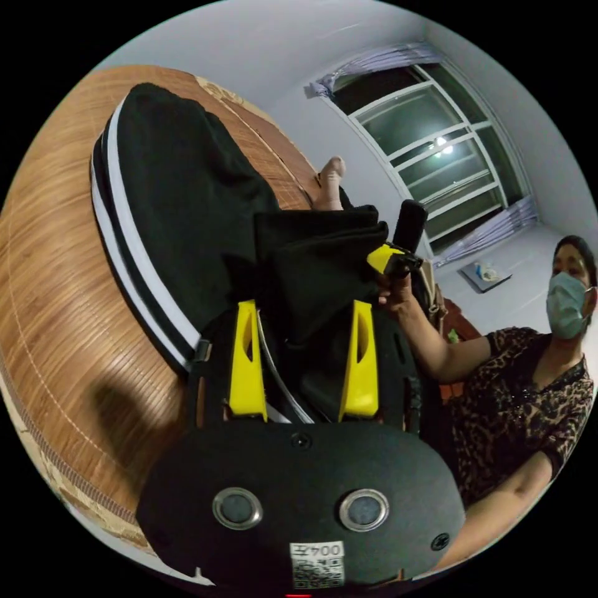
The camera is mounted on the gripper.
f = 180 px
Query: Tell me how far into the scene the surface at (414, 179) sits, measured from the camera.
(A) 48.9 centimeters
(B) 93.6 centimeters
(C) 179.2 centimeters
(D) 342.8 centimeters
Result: C
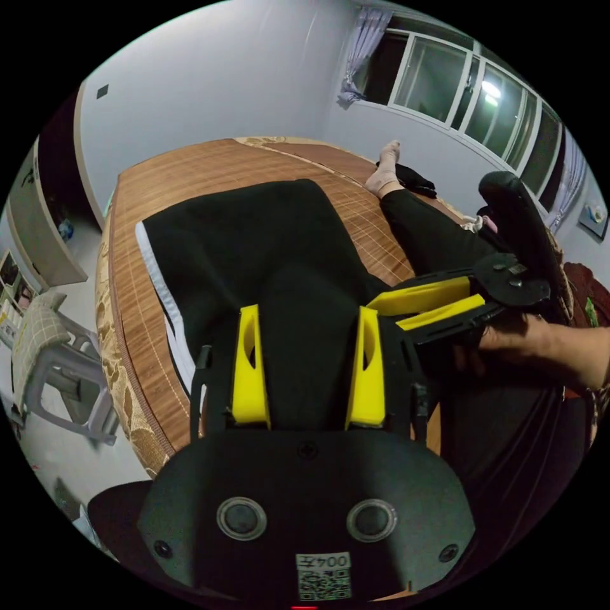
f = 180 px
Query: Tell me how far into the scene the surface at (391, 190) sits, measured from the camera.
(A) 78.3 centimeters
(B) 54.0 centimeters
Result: B
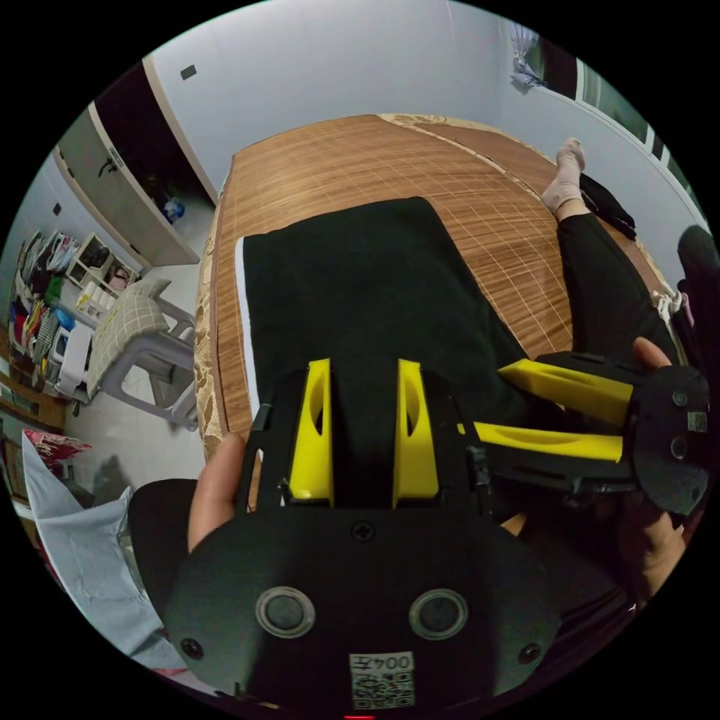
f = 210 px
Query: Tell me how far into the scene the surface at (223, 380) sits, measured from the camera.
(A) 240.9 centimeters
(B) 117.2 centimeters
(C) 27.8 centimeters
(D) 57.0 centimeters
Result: C
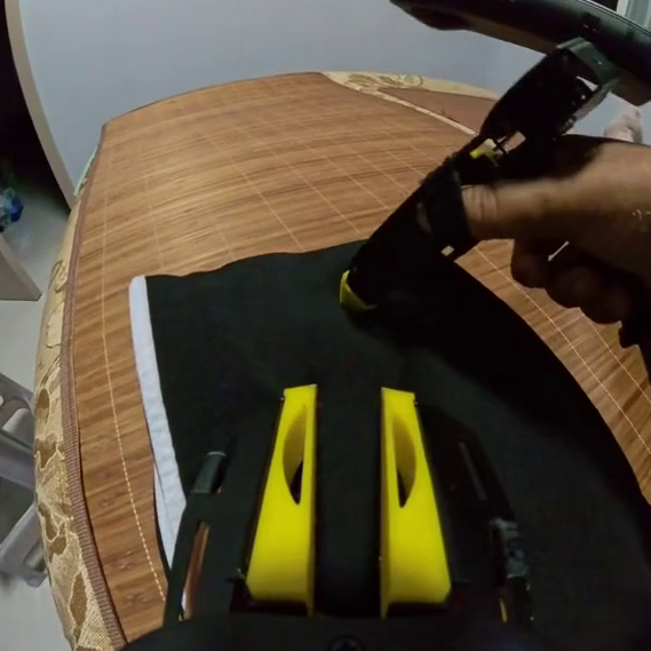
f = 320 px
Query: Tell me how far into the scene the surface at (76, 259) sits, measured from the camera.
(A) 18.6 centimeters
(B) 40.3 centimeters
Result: B
